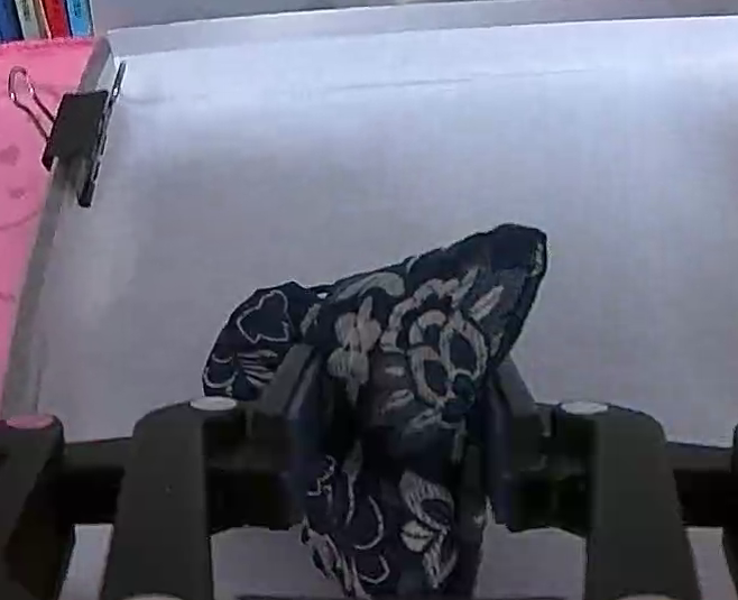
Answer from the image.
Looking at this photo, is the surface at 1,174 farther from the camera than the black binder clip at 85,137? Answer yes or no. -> Yes.
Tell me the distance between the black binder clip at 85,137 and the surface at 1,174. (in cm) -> ~6.0cm.
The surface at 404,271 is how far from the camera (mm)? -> ~150mm.
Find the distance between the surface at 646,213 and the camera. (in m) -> ~0.246m.
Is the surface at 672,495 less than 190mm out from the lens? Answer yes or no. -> Yes.
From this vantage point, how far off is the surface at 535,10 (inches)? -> ~11.2in.
